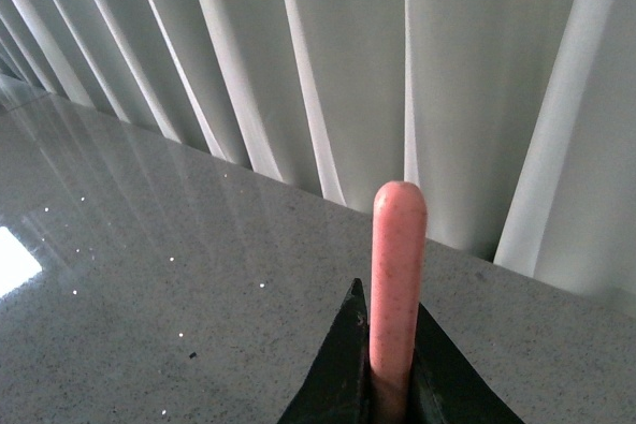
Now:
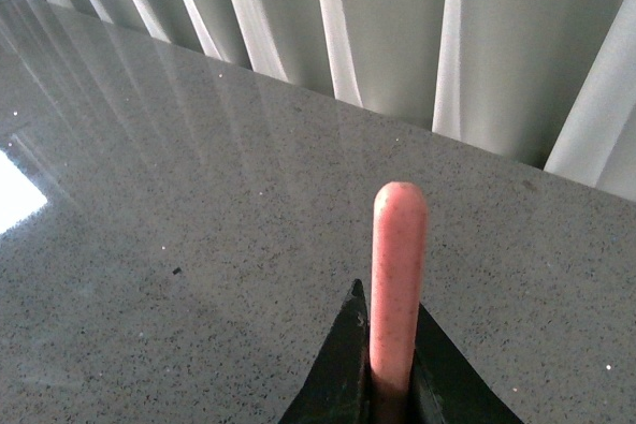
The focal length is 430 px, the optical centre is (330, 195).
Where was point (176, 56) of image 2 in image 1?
[187, 156]
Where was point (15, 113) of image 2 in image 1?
[46, 209]
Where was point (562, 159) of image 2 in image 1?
[506, 253]
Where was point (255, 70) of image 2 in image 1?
[255, 170]
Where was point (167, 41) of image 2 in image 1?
[178, 141]
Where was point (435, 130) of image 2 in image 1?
hidden
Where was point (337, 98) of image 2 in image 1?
[325, 198]
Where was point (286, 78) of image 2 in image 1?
[281, 179]
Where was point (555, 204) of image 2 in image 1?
[501, 293]
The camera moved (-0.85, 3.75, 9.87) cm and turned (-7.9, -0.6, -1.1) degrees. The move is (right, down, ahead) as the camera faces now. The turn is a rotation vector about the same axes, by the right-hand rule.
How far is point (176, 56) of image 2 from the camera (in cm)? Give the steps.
In image 1: (187, 156)
Lens distortion: small
Corrected for the turn = (187, 156) rotated by (7.9, 0.6, 1.1) degrees = (190, 93)
Parallax in y = 93 - 56 = 37 px
Pixels from centre = 93 - 195 = -102 px
Depth = (focal length * move down - pixels from centre * move ahead) / parallax = (430 * 3.75 - (-102) * 9.87) / 37 = (1612.5 - (-1006.74)) / 37 = 2619.24 / 37 = 70.8 cm
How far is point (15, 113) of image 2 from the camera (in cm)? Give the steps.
In image 1: (46, 209)
Lens distortion: small
Corrected for the turn = (46, 209) rotated by (7.9, 0.6, 1.1) degrees = (51, 144)
Parallax in x = 51 - 15 = 36 px
Pixels from centre = 51 - 330 = -279 px
Depth = (focal length * move right - pixels from centre * move ahead) / parallax = (430 * (-0.85) - (-279) * 9.87) / 36 = (-365.5 - (-2753.73)) / 36 = 2388.23 / 36 = 66.3 cm
